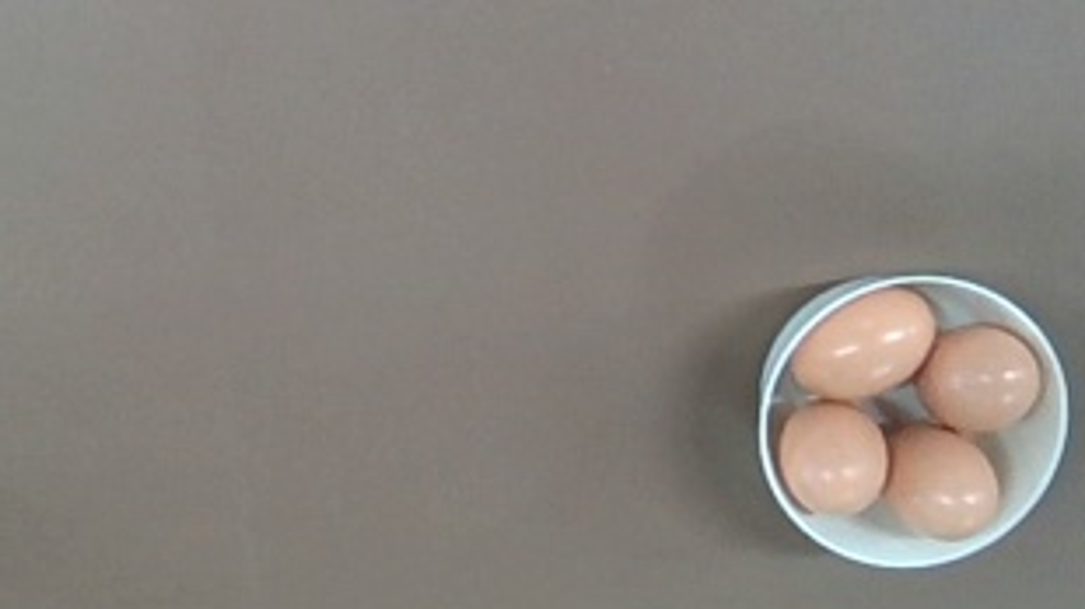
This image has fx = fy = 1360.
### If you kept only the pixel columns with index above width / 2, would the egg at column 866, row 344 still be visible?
yes

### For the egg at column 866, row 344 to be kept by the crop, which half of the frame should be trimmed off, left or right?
left

